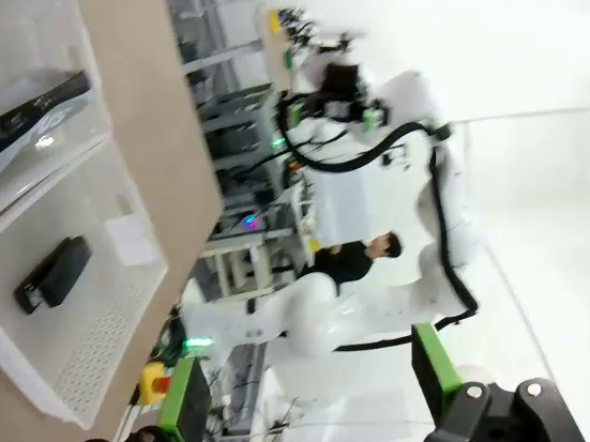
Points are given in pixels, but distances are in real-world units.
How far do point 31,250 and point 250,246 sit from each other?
96.34 inches

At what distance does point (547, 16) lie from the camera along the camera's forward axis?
301.2cm

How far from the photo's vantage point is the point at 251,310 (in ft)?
2.939

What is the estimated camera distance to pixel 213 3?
321.5 cm

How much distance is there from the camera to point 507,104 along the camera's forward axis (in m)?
3.627

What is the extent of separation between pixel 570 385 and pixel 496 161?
2652 millimetres

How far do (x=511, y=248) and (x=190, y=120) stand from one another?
375.6cm

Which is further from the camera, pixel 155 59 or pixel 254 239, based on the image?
pixel 254 239

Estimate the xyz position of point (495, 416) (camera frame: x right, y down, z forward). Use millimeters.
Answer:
(54, 52, 85)

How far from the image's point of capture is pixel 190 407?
11.6cm

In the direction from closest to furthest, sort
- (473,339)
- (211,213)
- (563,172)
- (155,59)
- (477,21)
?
(155,59) < (211,213) < (473,339) < (477,21) < (563,172)

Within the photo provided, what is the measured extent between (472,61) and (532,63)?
2.292 ft

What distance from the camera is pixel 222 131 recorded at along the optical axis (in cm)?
262.7

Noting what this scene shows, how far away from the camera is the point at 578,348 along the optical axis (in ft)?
7.573

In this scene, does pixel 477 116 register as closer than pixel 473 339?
No

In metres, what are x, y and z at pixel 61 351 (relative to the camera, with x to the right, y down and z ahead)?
(-0.282, 0.155, 0.392)

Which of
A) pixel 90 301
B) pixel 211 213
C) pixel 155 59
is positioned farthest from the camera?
pixel 211 213

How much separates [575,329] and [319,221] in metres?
2.341

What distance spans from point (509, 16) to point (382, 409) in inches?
148.97

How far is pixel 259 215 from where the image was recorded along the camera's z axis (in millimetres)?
2946

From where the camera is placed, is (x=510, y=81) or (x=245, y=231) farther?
(x=510, y=81)

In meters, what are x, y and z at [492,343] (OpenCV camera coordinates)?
(1.597, 0.974, 2.764)

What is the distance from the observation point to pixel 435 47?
3.471 metres
